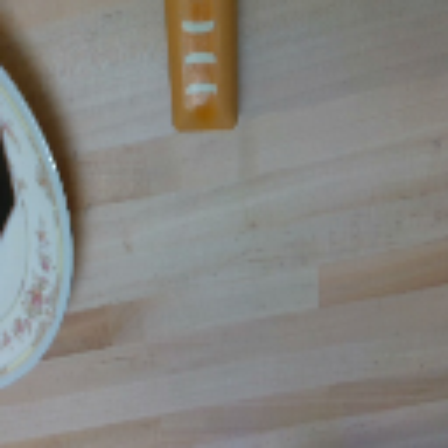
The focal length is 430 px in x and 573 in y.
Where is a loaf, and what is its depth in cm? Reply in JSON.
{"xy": [201, 64], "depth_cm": 29.4}
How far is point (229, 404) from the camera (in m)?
0.446
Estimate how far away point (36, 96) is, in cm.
32.7
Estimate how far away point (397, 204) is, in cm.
36.2
